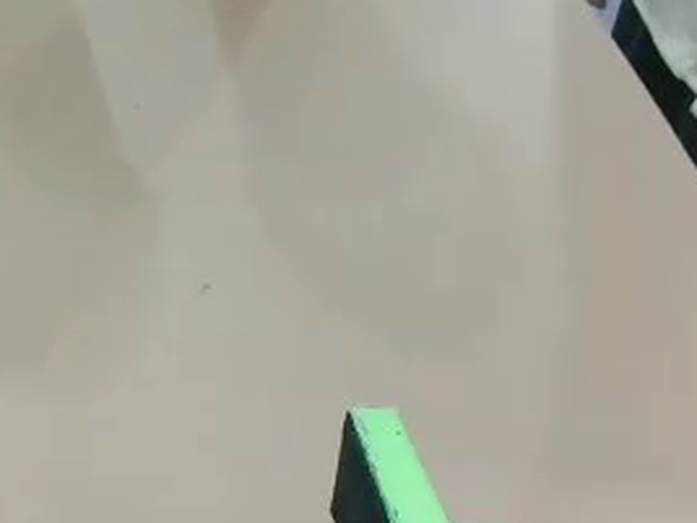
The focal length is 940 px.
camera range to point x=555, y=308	32.5 centimeters
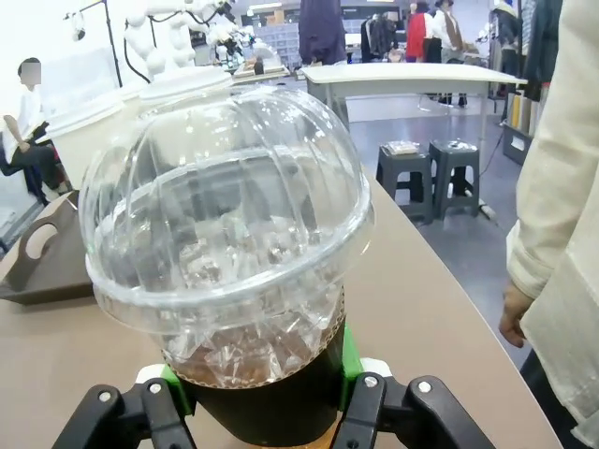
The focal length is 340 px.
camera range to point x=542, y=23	152.7 centimeters
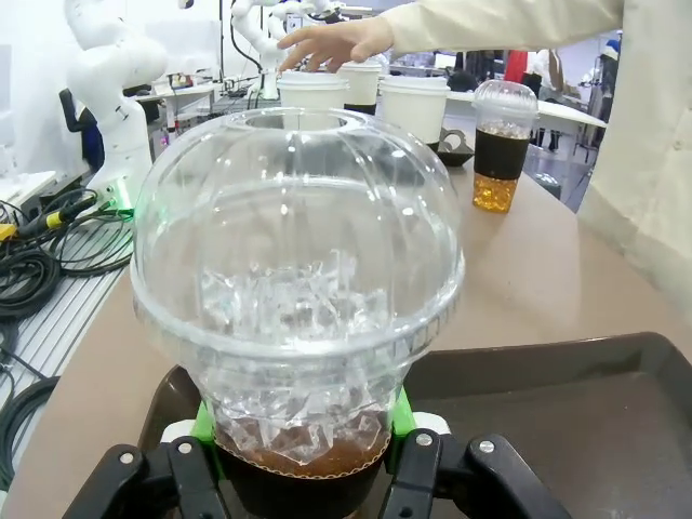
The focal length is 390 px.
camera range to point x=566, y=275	38.0 centimeters
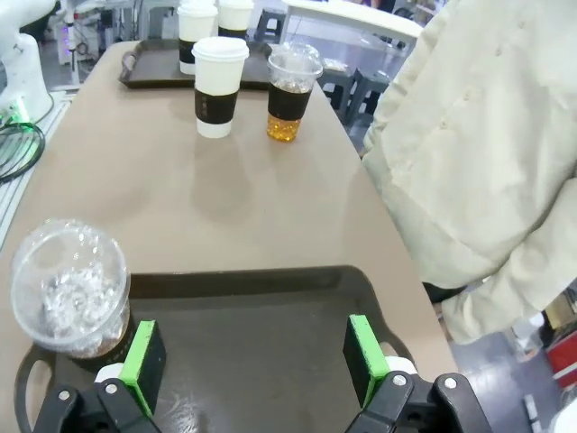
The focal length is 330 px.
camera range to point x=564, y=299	135.2 centimeters
